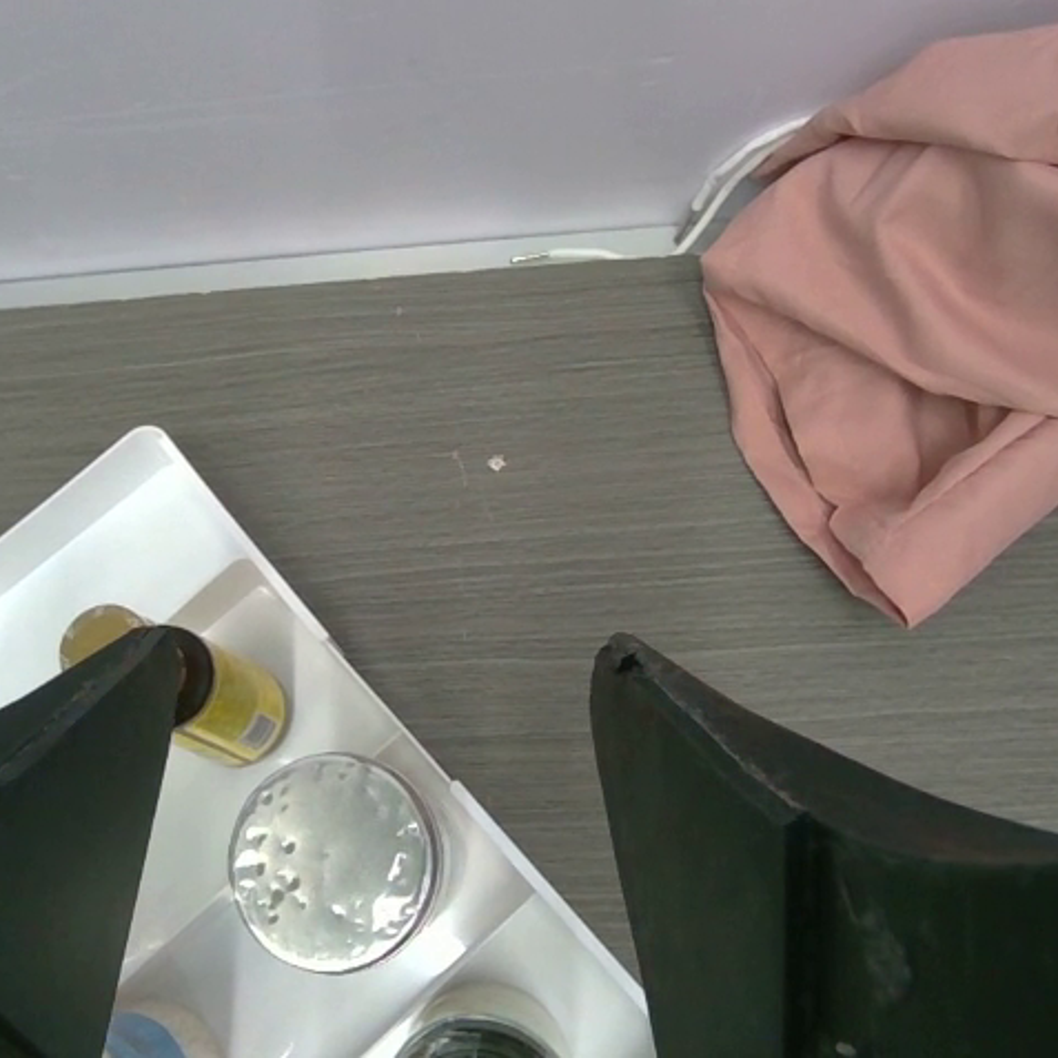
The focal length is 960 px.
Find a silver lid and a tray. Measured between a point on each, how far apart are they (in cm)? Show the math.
Silver lid: at (331, 846), depth ≈ 25.9 cm
Tray: at (134, 542), depth ≈ 45.8 cm
Difference in the image plane ≈ 13.4 cm
Depth difference = 45.8 - 25.9 = 19.9 cm
Distance = √(difference in the image plane² + depth difference²) = √(13.4² + 19.9²) = 24.0 cm
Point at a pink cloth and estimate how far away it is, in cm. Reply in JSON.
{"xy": [1030, 269], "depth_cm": 35.0}
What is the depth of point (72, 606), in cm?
45.1
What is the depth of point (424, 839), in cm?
25.7
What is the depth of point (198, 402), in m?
0.48
